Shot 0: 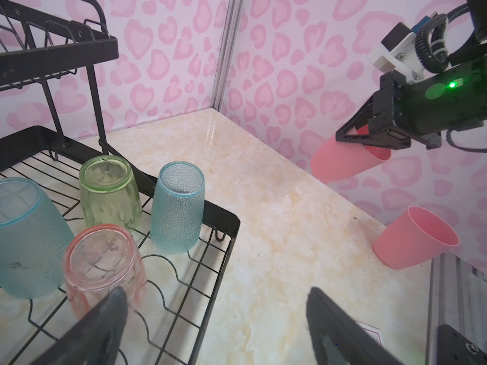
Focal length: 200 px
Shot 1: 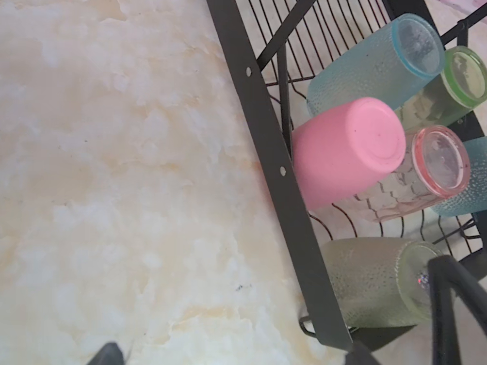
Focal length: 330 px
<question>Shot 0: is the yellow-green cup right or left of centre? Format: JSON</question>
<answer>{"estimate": "left"}</answer>
